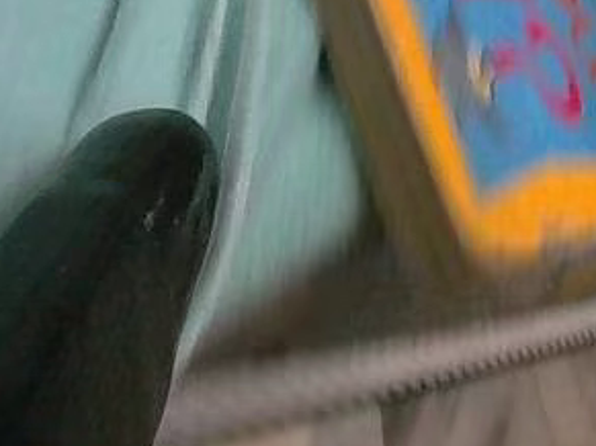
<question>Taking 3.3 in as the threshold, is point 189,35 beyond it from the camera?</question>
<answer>Yes.</answer>
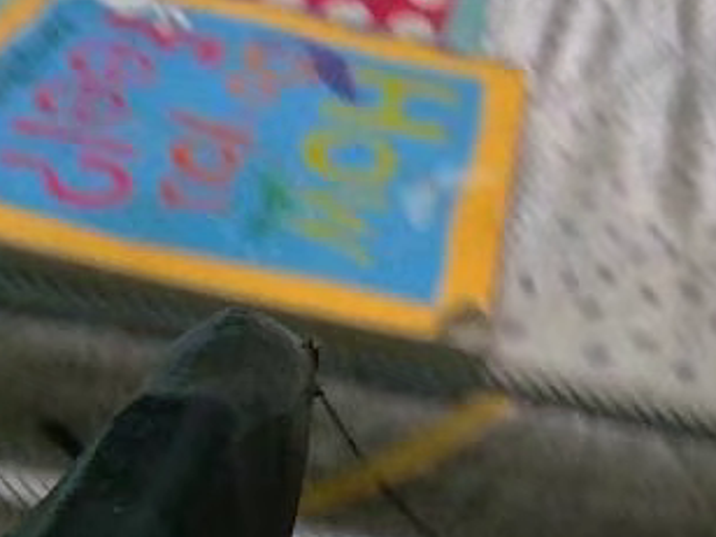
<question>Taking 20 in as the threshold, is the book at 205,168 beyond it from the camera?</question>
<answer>No.</answer>
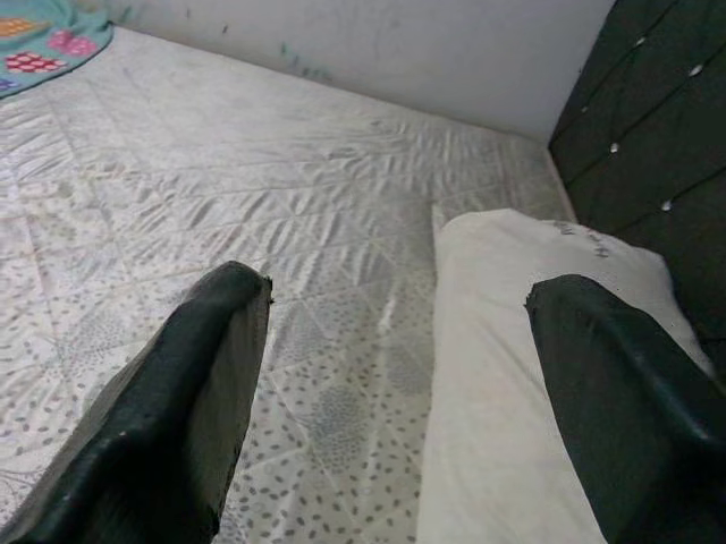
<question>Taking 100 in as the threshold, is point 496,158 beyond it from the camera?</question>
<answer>No.</answer>
